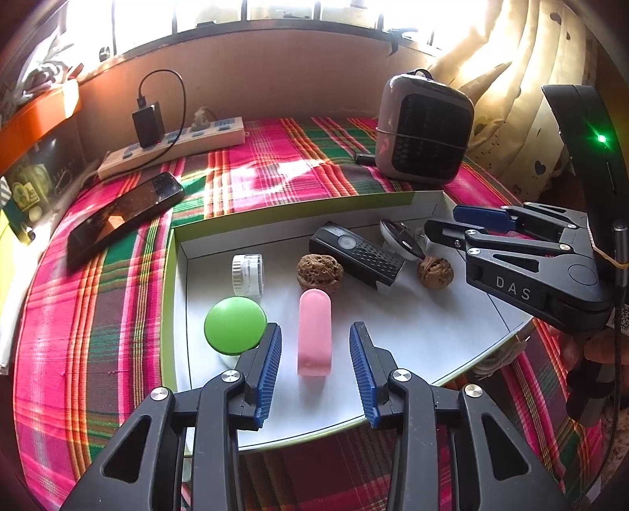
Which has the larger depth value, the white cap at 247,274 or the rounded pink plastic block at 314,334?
white cap
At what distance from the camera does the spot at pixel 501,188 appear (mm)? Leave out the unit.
334
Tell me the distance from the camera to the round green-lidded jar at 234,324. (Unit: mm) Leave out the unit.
114
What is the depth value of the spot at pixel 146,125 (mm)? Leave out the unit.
263
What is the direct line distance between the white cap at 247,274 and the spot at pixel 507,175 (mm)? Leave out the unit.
779
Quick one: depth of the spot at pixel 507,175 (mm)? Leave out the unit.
533
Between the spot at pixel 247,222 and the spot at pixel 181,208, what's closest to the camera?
spot at pixel 247,222
